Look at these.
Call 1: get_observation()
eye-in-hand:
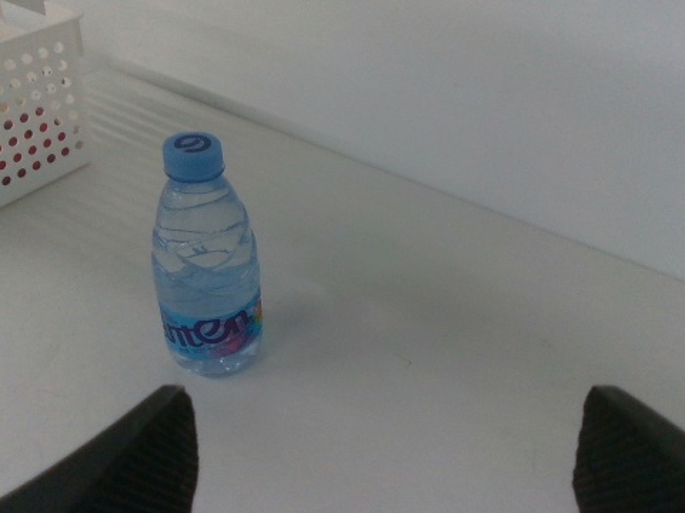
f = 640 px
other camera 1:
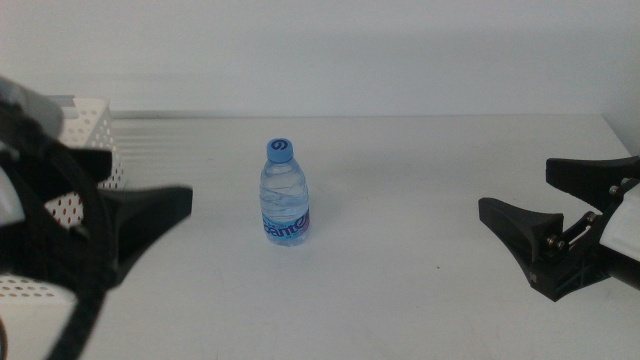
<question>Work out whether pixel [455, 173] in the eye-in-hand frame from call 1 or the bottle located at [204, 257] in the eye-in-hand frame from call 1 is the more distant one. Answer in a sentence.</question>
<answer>Out of pixel [455, 173] in the eye-in-hand frame from call 1 and the bottle located at [204, 257] in the eye-in-hand frame from call 1, the one further from the camera is pixel [455, 173] in the eye-in-hand frame from call 1.</answer>
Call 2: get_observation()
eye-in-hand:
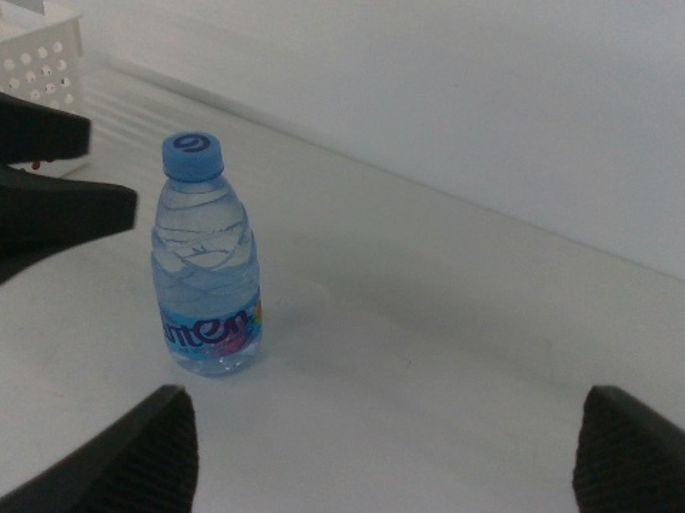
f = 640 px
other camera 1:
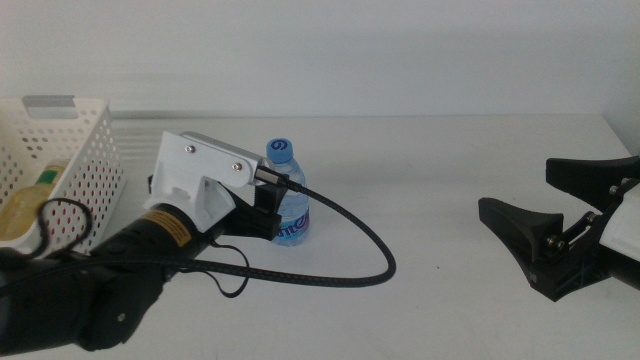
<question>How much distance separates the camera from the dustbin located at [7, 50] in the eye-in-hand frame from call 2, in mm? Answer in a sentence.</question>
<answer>The depth at the dustbin located at [7, 50] in the eye-in-hand frame from call 2 is 508 millimetres.</answer>
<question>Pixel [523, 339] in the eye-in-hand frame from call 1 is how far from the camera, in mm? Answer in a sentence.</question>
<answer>Pixel [523, 339] in the eye-in-hand frame from call 1 has a depth from the camera of 470 millimetres.</answer>
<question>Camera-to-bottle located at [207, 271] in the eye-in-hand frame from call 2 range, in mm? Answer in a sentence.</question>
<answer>The z-distance from the camera to the bottle located at [207, 271] in the eye-in-hand frame from call 2 is 382 millimetres.</answer>
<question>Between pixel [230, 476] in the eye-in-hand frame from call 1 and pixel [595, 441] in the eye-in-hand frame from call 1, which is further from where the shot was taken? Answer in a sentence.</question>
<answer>Comparing pixel [595, 441] in the eye-in-hand frame from call 1 with pixel [230, 476] in the eye-in-hand frame from call 1, the object at greater depth is pixel [230, 476] in the eye-in-hand frame from call 1.</answer>
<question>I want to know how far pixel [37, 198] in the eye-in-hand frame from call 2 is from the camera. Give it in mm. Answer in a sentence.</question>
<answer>Seen from the camera, pixel [37, 198] in the eye-in-hand frame from call 2 lies at a depth of 275 millimetres.</answer>
